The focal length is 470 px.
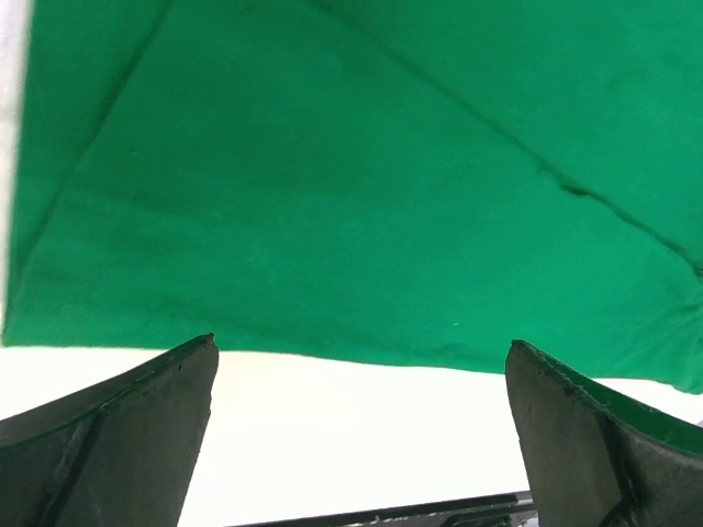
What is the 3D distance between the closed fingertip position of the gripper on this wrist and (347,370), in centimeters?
13.3

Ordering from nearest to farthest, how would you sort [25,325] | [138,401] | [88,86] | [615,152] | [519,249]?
[138,401], [88,86], [25,325], [615,152], [519,249]

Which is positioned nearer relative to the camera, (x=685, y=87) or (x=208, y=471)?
(x=685, y=87)

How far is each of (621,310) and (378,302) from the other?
0.203 m

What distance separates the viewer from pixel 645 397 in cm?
49.2

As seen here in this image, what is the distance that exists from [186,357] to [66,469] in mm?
47

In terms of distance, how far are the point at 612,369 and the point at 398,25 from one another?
1.200 ft

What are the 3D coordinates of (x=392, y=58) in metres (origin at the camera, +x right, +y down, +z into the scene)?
(0.014, -0.068, 0.157)

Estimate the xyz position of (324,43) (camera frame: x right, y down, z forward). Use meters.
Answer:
(-0.008, -0.069, 0.148)

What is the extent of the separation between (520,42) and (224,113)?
4.21 inches

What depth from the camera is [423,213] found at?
0.209 meters

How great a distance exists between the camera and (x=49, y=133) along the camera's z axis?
0.474 ft

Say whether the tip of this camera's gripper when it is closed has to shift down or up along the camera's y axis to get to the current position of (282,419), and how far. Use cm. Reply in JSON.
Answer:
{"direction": "down", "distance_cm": 7.0}

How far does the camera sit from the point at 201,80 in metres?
0.146

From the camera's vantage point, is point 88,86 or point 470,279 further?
point 470,279

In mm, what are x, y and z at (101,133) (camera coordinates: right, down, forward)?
(-75, -39, 148)

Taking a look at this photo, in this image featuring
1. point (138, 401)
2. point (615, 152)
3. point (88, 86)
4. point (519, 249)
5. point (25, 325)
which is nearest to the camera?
point (138, 401)

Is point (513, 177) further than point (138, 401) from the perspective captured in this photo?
Yes

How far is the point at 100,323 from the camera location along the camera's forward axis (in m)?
0.198

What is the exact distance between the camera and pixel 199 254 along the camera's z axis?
18.9 cm

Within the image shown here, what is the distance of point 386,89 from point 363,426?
24.1cm

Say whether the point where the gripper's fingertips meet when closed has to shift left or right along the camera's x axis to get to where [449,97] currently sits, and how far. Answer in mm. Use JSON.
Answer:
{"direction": "right", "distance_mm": 33}

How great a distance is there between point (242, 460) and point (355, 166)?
221 mm

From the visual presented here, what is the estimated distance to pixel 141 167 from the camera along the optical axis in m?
0.159

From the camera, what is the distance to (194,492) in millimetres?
320

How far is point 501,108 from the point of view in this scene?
0.184 metres

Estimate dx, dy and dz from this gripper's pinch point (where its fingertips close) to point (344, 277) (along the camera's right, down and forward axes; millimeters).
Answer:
(-6, -19, 74)
